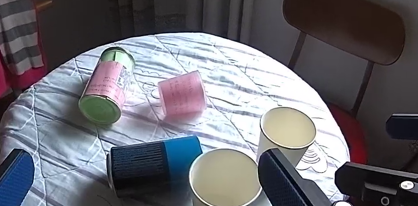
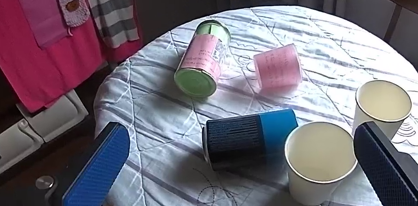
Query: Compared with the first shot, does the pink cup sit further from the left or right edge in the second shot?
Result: left
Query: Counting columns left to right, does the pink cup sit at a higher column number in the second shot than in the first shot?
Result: yes
